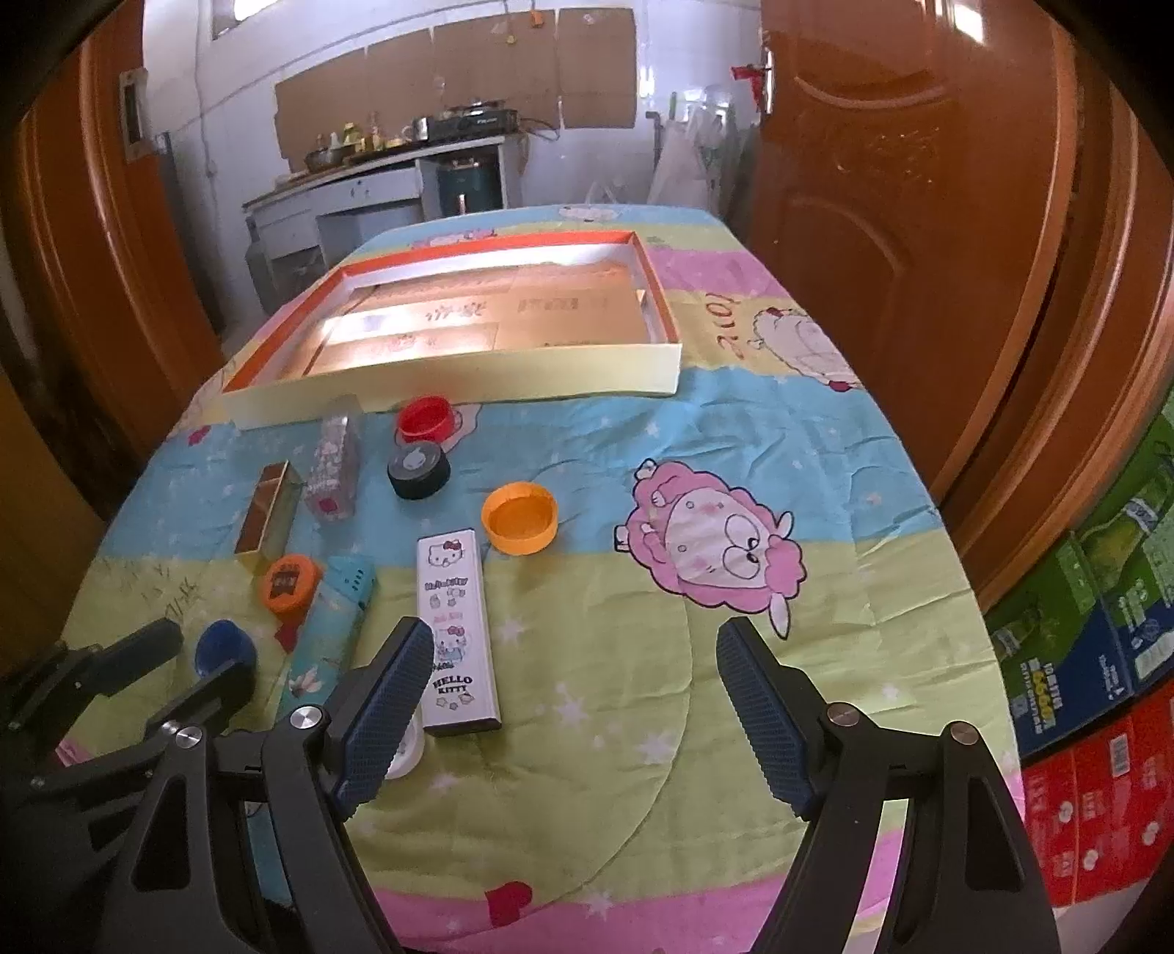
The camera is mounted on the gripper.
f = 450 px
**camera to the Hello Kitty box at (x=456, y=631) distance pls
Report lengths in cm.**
The Hello Kitty box at (x=456, y=631) sits about 14.7 centimeters away.

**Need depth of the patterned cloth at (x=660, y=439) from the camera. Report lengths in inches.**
The depth is 8.6 inches.

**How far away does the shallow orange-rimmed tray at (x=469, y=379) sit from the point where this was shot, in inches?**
The camera is 9.3 inches from the shallow orange-rimmed tray at (x=469, y=379).

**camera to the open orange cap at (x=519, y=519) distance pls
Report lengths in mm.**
184 millimeters, roughly.

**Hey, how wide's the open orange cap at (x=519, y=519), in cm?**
About 3.1 centimeters, judging by the image.

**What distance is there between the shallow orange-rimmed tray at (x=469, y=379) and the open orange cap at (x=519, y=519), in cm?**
It comes to 9.8 centimeters.

